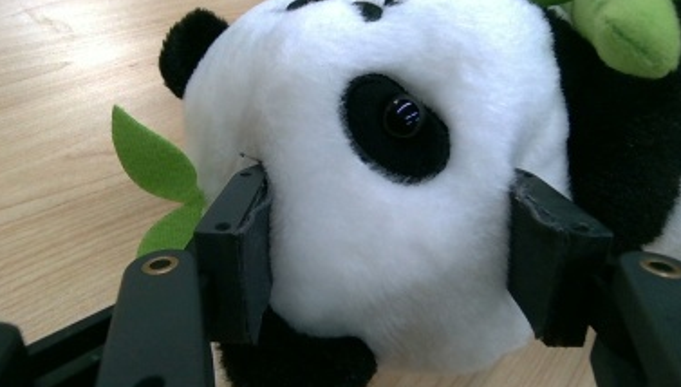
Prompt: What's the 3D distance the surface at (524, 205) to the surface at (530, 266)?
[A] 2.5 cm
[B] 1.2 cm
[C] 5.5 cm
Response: B

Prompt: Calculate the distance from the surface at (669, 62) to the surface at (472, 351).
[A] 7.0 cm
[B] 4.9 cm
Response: A

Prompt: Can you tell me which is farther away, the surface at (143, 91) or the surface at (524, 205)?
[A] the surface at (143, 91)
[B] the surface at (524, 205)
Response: A

